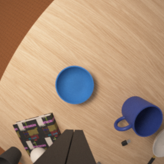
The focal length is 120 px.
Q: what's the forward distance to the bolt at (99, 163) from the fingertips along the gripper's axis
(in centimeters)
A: Approximately 23.3 centimeters.
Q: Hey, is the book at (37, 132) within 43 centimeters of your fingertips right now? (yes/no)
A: yes
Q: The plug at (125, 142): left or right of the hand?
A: Right for the plug at (125, 142).
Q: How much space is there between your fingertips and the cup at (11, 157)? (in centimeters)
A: 36.8 centimeters from the fingertips.
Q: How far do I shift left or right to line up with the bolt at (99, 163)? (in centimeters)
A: Best guess: 4.7 centimeters right.
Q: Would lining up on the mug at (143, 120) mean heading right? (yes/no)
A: yes
